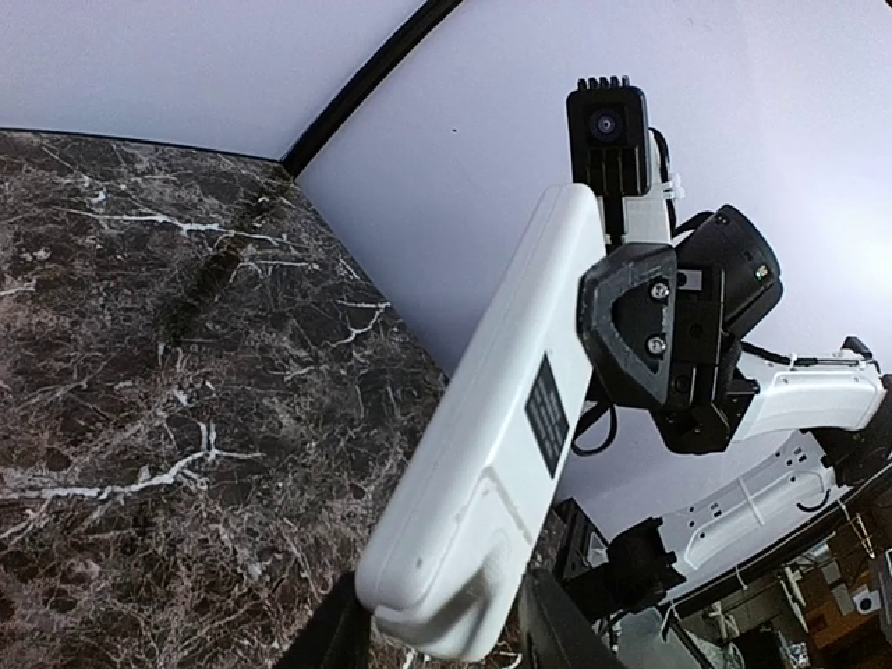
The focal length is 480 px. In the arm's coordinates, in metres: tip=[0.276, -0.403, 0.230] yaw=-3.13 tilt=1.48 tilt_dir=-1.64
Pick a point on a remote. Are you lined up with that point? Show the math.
Remote: at (495, 448)
Spot straight below the gripper: (445, 589)
Offset right in the image ≈ -0.013 m (measured parallel to the ground, though from here the point appears right of the landing spot)
Offset up in the image ≈ 0.015 m
Image right, in the arm's axes = (cos(yaw), sin(yaw)) = (cos(-3.13), sin(-3.13)) = (-1.000, -0.012)
Image up, in the arm's axes = (-sin(yaw), cos(yaw)) = (0.012, -1.000)
Move = offset right · image right + offset up · image up = -0.013 · (-1.000, -0.012) + 0.015 · (0.012, -1.000) = (0.013, -0.015) m
Goal = tip + move = (0.276, -0.403) + (0.013, -0.015) = (0.289, -0.418) m
Distance to move = √(0.013² + (-0.015)²) = 0.01985 m
Lined up (within 0.02 m)? 0.01985 < 0.02, so yes
